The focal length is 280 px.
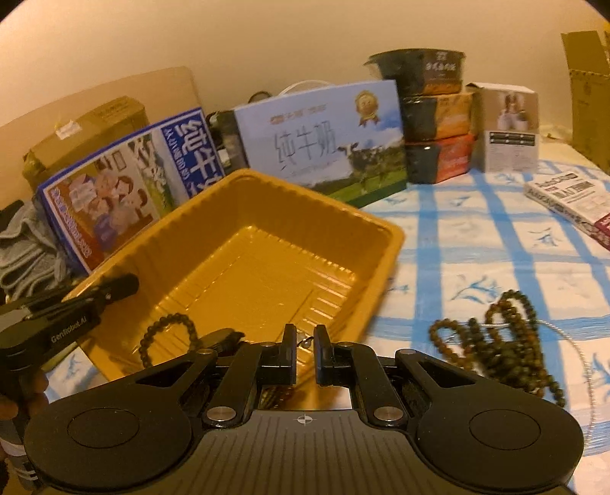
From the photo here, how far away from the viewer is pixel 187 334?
0.241 metres

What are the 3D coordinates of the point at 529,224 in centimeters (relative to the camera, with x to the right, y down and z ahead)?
(31.9, -5.5, 30.8)

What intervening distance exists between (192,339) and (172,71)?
1.358 metres

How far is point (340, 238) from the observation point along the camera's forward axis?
30.8 cm

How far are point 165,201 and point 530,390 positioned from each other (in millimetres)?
436

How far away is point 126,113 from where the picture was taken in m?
0.668

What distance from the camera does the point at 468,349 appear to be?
0.197 metres

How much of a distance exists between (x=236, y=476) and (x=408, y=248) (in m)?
0.329

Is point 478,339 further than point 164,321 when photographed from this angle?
No

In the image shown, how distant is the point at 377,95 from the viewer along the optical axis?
376mm

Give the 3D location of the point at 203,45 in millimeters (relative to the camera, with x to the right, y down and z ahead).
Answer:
(-485, -1044, 1006)

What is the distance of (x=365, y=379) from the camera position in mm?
73

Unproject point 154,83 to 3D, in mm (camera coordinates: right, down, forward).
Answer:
(-660, -795, 946)

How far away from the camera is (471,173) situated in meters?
0.480

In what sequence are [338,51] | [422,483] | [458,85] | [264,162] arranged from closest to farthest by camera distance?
[422,483] < [264,162] < [458,85] < [338,51]

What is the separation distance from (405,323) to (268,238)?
186 mm

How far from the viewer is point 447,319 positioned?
22.7cm

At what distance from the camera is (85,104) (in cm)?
67.1

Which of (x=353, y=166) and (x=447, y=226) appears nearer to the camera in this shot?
(x=447, y=226)

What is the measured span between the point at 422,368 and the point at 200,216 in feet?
0.886

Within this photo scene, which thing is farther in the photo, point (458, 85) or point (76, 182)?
point (458, 85)

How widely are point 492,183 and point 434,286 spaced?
32.2 centimetres

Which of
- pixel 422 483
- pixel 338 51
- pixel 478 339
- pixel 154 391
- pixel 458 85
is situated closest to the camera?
pixel 422 483
